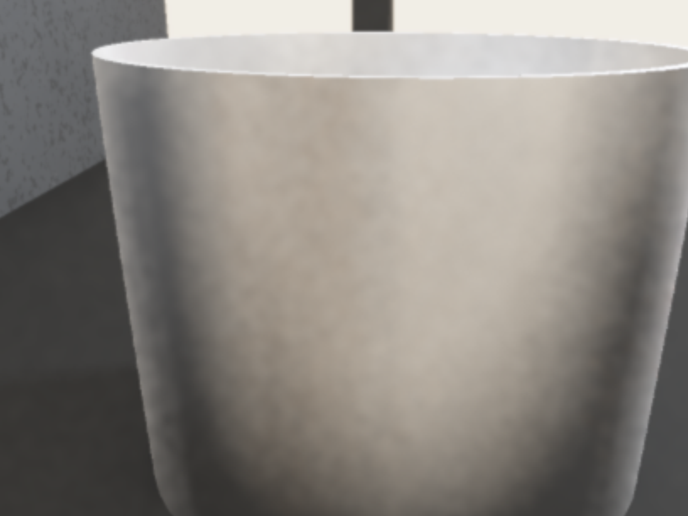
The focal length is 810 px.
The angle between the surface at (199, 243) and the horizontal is 88 deg.
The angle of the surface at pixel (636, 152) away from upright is 1 deg.
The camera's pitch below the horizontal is 18 deg.
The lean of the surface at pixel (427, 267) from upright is 2 deg.
